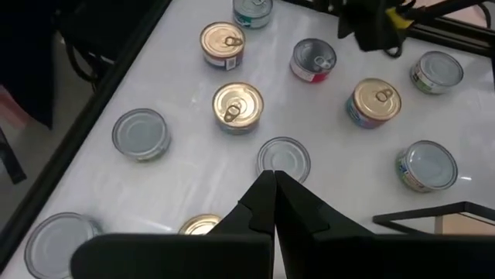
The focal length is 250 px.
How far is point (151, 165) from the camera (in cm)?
41.4
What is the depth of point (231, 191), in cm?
40.7
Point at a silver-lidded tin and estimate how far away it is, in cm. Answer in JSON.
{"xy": [284, 158], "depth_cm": 40.0}
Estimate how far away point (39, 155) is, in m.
1.226
